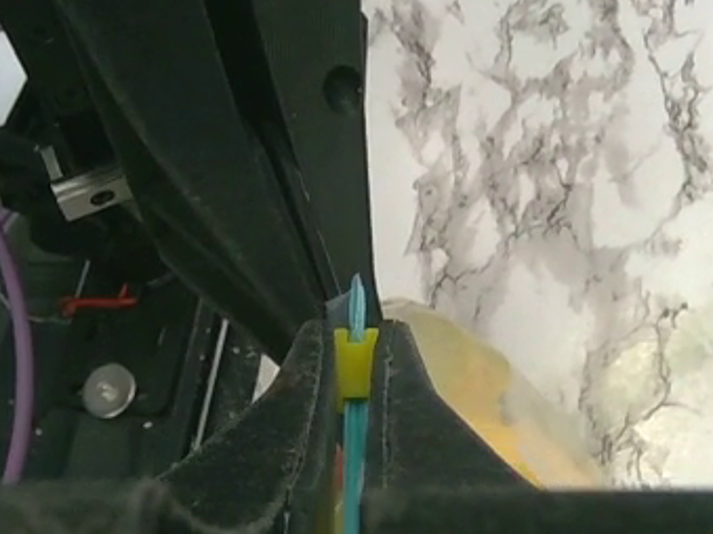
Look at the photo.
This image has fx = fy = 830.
Distance to the point at x=644, y=3 exceeds distance to the point at x=329, y=398 by how much in centimeters?
Approximately 39.9 cm.

Range to the point at x=406, y=59 in centimeters?
Approximately 52.2 cm.

Guess how far the point at x=333, y=240 is from the lens. Answer in centimeters.
Approximately 16.2 cm.

If I'm looking through this camera, how far away is the point at x=329, y=120 in centimeters?
Approximately 15.5 cm.

